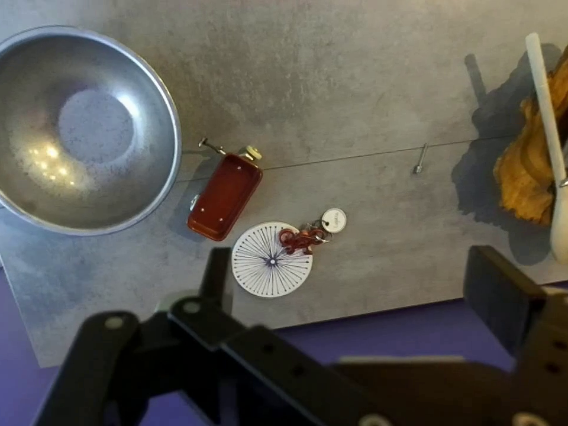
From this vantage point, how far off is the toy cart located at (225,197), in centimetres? around 49.7cm
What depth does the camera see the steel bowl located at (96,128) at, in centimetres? around 48.1cm
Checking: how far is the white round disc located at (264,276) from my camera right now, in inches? around 22.1in
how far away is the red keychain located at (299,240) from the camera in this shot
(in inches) around 21.4in
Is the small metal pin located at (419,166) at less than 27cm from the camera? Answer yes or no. no
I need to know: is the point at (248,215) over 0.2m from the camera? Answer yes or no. yes
